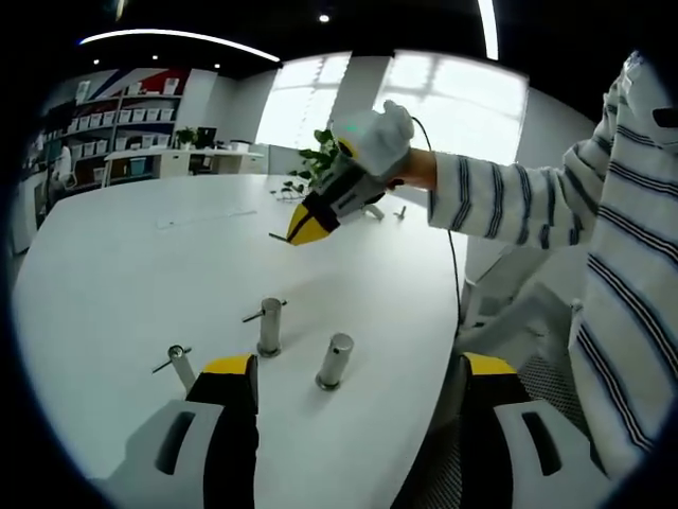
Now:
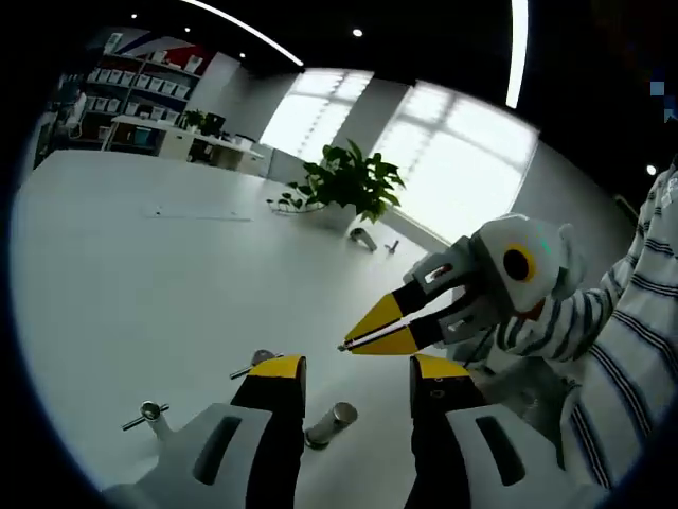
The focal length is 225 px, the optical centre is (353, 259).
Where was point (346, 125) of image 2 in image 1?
[337, 108]
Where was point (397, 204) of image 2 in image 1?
hidden
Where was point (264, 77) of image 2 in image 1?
[244, 81]
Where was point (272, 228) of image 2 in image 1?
[279, 214]
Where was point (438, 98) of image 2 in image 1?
[420, 63]
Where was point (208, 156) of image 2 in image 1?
[208, 167]
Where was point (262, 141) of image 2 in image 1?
[257, 141]
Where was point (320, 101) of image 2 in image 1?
[306, 90]
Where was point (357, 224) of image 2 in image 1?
hidden
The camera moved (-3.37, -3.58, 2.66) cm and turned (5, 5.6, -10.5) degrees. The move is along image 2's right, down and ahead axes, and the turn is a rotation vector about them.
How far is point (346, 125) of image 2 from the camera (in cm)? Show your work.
Same point in image 1: (337, 108)
Lens distortion: too large to triangulate
Estimated depth ≈ 269.0 cm
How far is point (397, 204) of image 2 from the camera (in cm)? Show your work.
Same point in image 1: hidden, so can't triangulate
Estimated depth ≈ 84.1 cm
